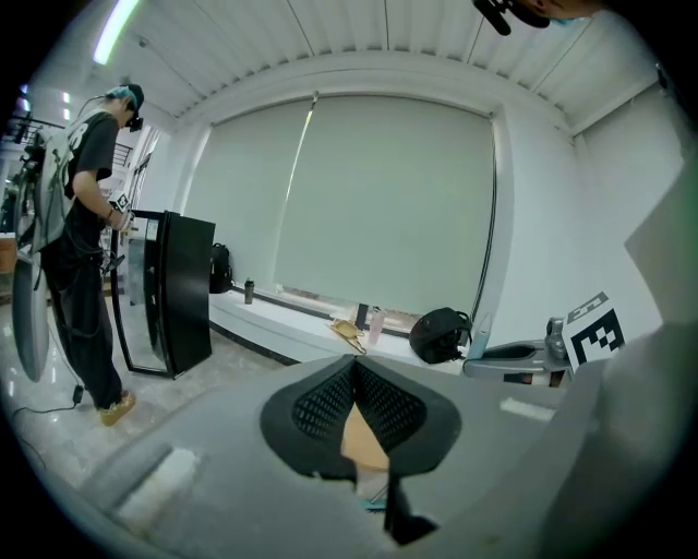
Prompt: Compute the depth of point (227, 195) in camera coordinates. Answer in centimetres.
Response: I'd estimate 143.8 centimetres.

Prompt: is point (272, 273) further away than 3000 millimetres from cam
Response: No.

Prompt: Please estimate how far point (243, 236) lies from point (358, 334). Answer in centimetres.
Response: I get 140.4 centimetres.

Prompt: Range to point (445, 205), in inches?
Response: About 42.7 inches from the camera.

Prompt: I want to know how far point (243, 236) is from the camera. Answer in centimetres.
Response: Its depth is about 143.4 centimetres.

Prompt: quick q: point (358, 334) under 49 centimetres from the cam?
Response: No.

